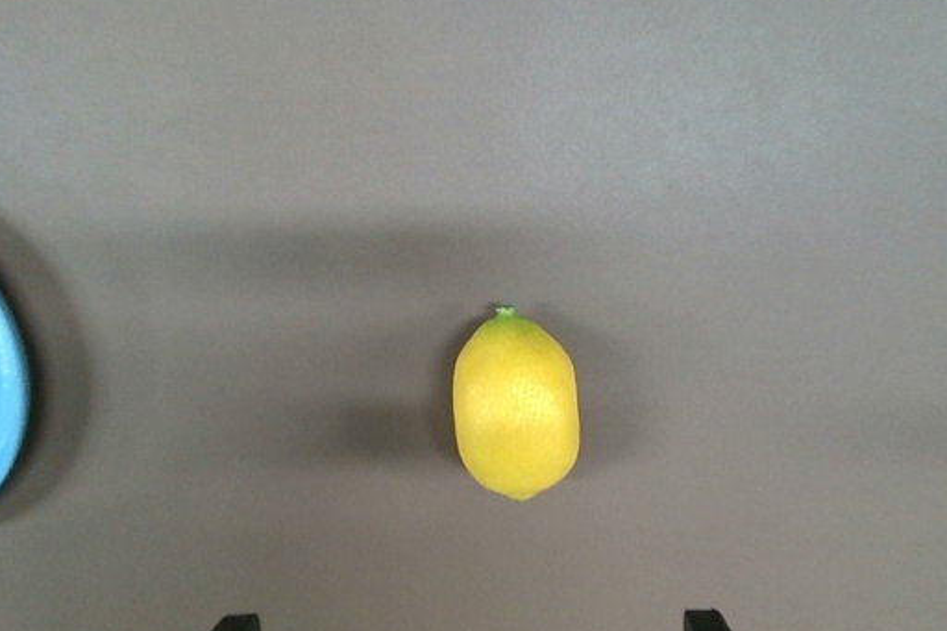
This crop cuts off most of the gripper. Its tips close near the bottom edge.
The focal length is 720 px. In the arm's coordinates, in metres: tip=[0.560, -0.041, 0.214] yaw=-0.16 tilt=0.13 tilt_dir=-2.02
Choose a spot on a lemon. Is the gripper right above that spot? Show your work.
Lemon: pixel (515, 404)
Where the gripper would land: (507, 411)
Offset right in the picture ≈ 0.004 m
Offset up in the picture ≈ 0.003 m
Picture right, in the arm's axes = (cos(yaw), sin(yaw)) = (cos(-0.16), sin(-0.16)) = (0.987, -0.159)
Picture up, in the arm's axes = (-sin(yaw), cos(yaw)) = (0.159, 0.987)
Move = offset right · picture right + offset up · picture up = 0.004 · (0.987, -0.159) + 0.003 · (0.159, 0.987) = (0.004, 0.002) m
Target = tip + move = (0.560, -0.041) + (0.004, 0.002) = (0.564, -0.039) m
Length of the move = √(0.004² + 0.002²) = 0.004 m
Lined up (within 0.02 m)? 0.004 < 0.02, so yes
